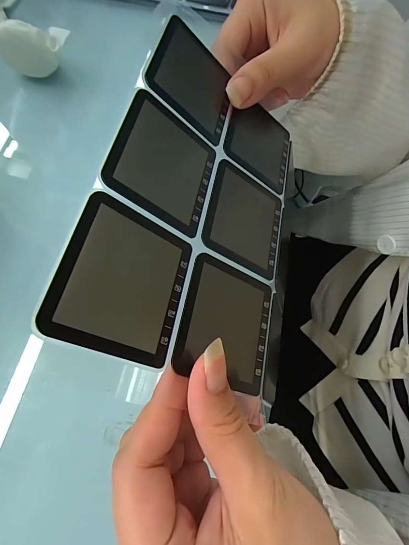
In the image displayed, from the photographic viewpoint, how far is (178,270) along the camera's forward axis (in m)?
0.13

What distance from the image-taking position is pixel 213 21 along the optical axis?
1.092 ft

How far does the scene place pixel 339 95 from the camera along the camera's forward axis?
0.682 ft

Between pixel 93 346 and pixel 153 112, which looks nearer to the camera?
pixel 93 346

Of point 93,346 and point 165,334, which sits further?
point 165,334

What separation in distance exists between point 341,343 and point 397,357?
0.07 metres

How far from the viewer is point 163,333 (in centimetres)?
12.1

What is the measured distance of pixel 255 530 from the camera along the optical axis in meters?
0.10

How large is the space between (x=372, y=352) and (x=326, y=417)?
0.279ft

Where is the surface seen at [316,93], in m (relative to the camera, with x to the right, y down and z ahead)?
(0.075, -0.121, 0.200)

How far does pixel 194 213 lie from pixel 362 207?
229 millimetres

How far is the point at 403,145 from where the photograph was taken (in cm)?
25.8

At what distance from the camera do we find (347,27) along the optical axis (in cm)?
17.6

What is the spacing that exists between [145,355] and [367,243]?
256 mm

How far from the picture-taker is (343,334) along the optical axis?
31.3 centimetres

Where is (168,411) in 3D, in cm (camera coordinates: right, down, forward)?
(-1.4, 5.2, 11.4)

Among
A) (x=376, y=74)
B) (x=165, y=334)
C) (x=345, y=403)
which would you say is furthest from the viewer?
(x=345, y=403)

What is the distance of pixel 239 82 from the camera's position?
0.550 ft

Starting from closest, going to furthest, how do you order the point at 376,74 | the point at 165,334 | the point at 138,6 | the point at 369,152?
the point at 165,334 < the point at 376,74 < the point at 369,152 < the point at 138,6

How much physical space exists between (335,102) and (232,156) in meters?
0.10

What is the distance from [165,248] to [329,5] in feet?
0.60

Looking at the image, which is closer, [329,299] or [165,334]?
[165,334]

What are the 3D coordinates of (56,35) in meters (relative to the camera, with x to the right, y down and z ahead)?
(-0.141, -0.225, 0.275)
